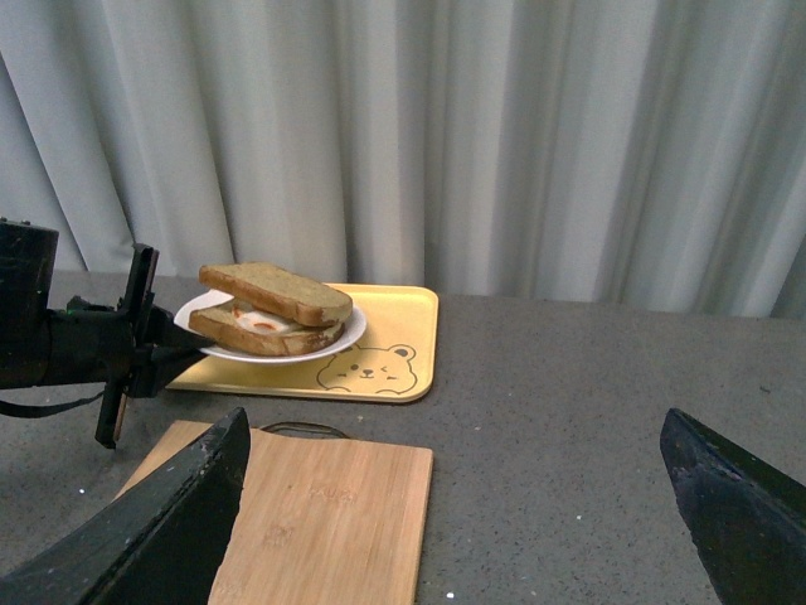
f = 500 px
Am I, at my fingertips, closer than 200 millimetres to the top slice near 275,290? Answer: nope
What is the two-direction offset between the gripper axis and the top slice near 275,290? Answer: left 141 millimetres and down 173 millimetres
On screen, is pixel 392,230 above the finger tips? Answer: yep
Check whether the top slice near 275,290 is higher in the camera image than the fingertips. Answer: yep
